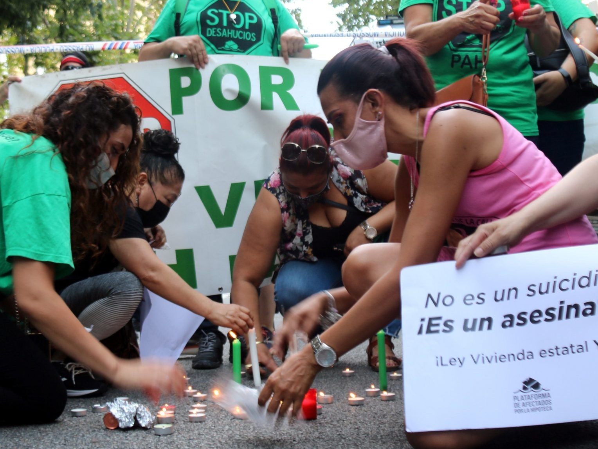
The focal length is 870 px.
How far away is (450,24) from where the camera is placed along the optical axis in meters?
3.82

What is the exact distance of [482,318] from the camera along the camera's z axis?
2307mm

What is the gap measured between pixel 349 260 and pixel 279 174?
120 centimetres

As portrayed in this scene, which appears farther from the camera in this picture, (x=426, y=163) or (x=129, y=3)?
(x=129, y=3)

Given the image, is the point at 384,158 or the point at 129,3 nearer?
the point at 384,158

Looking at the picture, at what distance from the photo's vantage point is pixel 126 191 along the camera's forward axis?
336cm

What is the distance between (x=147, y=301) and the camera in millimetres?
3805

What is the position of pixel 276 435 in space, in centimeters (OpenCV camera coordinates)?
(-7, 64, 266)

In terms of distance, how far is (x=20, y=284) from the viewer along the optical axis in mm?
2709

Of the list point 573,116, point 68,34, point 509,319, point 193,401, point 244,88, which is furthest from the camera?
point 68,34

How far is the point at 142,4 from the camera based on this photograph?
29332 millimetres

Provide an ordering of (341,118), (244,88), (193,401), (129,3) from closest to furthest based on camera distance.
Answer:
1. (341,118)
2. (193,401)
3. (244,88)
4. (129,3)

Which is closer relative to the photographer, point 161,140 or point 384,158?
point 384,158

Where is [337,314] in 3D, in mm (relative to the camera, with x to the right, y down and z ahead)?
(147, 338, 3322)

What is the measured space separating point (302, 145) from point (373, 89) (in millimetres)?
1573

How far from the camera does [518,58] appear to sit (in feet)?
13.4

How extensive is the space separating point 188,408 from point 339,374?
100 cm

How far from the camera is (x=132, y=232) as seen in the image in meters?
3.63

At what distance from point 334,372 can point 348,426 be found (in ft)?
4.53

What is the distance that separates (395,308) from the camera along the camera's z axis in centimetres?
250

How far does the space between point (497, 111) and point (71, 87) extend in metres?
1.93

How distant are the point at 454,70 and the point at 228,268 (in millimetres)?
1921

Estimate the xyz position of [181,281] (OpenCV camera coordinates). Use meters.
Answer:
(-0.46, 0.22, 3.44)
